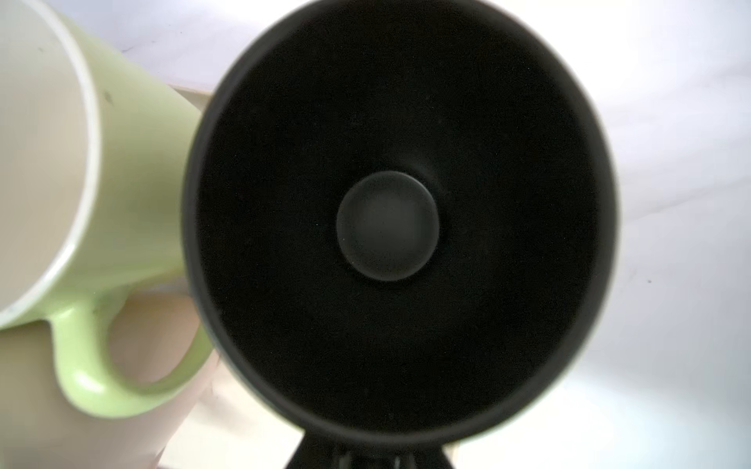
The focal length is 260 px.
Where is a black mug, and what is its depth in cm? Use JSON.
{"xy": [444, 215], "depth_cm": 13.3}
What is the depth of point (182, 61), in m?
0.169
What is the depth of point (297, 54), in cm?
6.5
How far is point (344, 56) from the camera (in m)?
0.072
